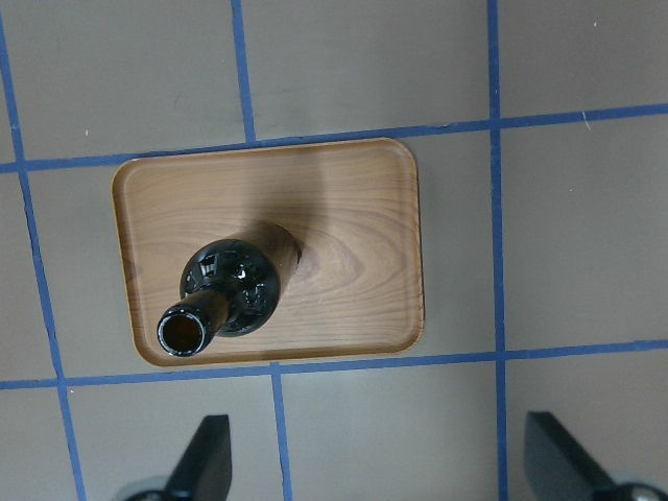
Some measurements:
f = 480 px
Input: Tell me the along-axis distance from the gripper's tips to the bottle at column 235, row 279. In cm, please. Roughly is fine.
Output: about 18 cm
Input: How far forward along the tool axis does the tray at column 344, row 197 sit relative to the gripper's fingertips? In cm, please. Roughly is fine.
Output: about 35 cm
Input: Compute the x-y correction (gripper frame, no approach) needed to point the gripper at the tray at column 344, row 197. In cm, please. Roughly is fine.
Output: left by 1 cm and up by 7 cm
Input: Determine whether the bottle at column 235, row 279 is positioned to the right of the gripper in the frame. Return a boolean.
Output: false
